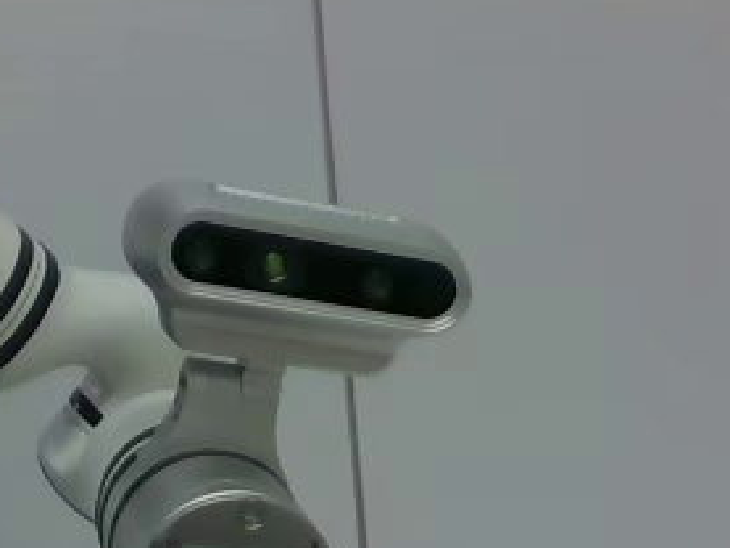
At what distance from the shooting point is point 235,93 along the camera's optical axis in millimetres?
827

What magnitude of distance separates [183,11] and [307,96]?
75 mm

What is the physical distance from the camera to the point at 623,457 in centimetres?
88.0

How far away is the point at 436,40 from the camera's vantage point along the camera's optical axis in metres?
0.844

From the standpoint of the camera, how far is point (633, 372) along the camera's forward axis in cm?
87.7

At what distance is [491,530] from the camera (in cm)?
87.0

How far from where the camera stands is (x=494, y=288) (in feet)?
2.823

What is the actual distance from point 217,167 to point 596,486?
0.889ft

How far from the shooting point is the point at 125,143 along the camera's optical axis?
81.8 centimetres

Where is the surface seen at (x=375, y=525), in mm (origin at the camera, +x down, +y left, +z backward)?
(137, -6, -859)

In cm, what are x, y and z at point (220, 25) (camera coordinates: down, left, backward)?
(-12.6, 7.4, -82.3)

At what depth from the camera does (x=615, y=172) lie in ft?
2.843

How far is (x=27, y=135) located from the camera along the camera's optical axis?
0.810 metres

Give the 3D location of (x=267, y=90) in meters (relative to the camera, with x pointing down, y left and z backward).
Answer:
(-0.094, 0.050, -0.829)
